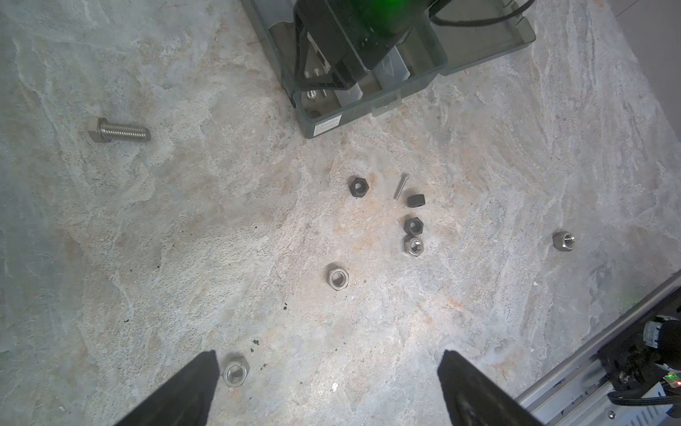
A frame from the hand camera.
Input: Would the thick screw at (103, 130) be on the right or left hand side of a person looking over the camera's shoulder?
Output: left
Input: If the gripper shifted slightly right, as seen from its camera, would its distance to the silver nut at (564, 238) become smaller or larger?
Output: smaller
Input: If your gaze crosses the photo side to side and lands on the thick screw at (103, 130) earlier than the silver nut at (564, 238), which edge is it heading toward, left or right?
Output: right
